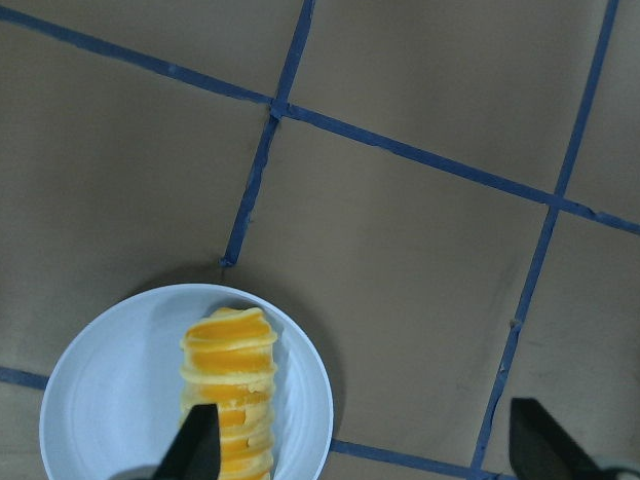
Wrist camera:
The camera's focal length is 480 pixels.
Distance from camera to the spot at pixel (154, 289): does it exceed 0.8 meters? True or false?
False
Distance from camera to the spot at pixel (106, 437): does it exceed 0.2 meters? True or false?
True
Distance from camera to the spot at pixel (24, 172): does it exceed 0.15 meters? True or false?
True
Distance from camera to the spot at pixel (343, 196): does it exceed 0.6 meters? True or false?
False
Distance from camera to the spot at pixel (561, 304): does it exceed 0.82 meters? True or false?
False
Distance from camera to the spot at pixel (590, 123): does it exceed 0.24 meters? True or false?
True
